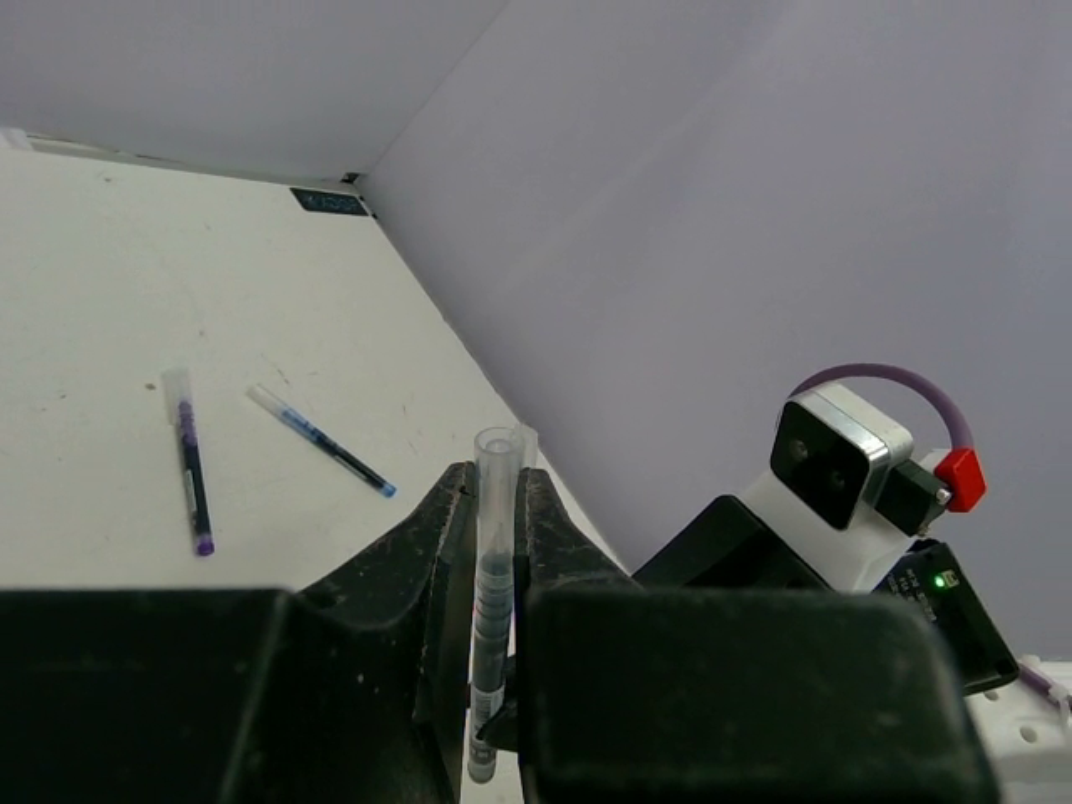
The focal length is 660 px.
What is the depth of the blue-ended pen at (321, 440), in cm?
52.9
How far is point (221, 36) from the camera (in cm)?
55.9
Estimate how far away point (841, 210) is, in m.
0.64
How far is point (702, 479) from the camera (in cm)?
74.9
